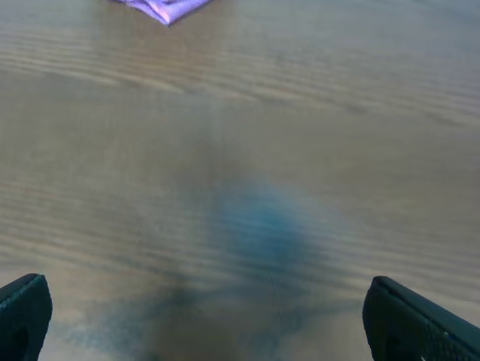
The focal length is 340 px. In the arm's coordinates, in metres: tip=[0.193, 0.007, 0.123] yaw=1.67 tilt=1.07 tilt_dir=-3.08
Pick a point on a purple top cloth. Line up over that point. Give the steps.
Purple top cloth: pixel (165, 2)
Spot straight below the gripper: (185, 356)
Error right in the picture ~ -0.039 m
Error up in the picture ~ 0.351 m
Picture right, in the arm's axes = (cos(yaw), sin(yaw)) = (cos(1.67), sin(1.67)) = (-0.099, 0.995)
Picture up, in the arm's axes = (-sin(yaw), cos(yaw)) = (-0.995, -0.099)
Move = error right * picture right + error up * picture up = -0.039 * (-0.099, 0.995) + 0.351 * (-0.995, -0.099) = (-0.345, -0.074) m
New position = tip + move = (0.193, 0.007) + (-0.345, -0.074) = (-0.152, -0.067) m
Distance to move = sqrt((-0.345)**2 + (-0.074)**2) = 0.353 m
Lined up already (within 0.02 m)? 0.353 >= 0.02, so no
